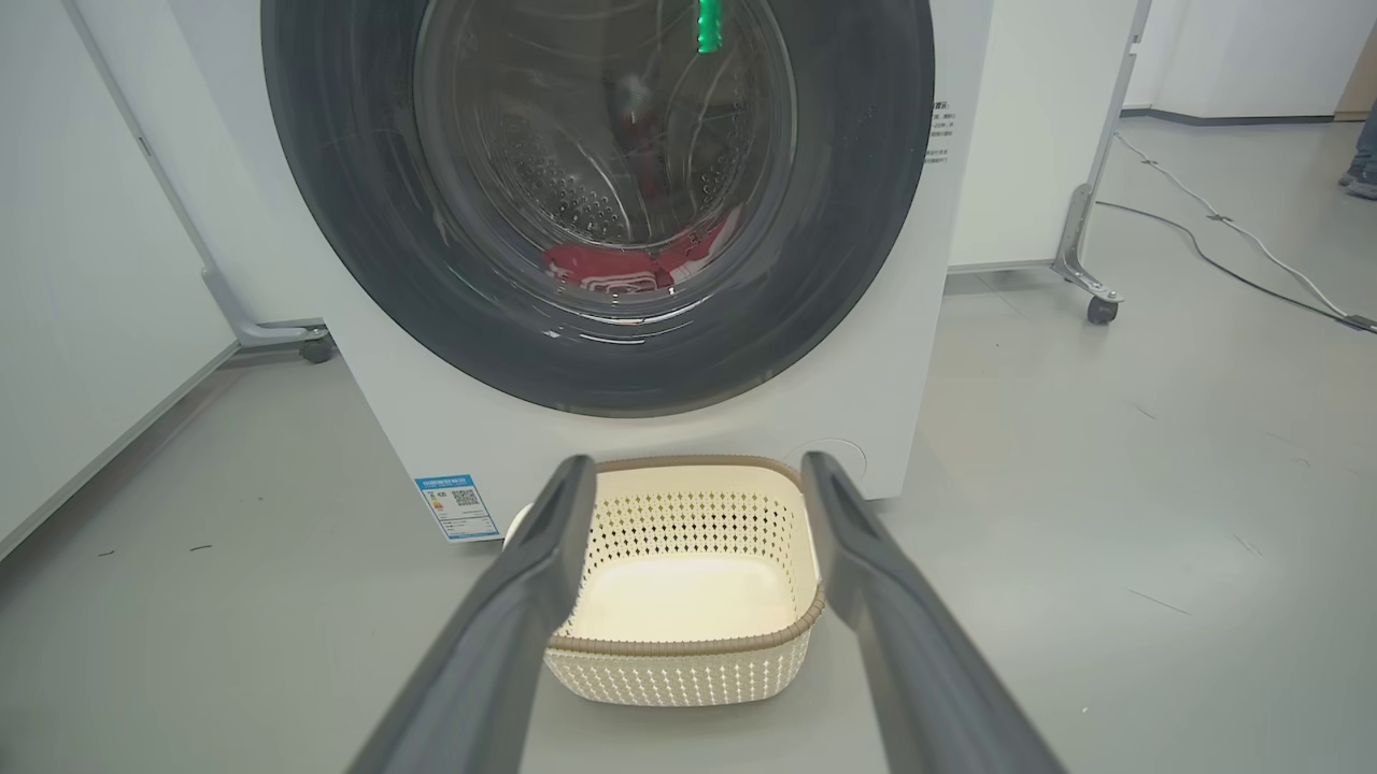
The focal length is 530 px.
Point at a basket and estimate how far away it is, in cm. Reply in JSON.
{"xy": [671, 619], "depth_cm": 58.3}
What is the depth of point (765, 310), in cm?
47.2
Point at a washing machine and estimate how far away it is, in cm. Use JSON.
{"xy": [609, 195], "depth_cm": 50.6}
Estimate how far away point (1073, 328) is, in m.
1.054
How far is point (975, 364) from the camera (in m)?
0.973
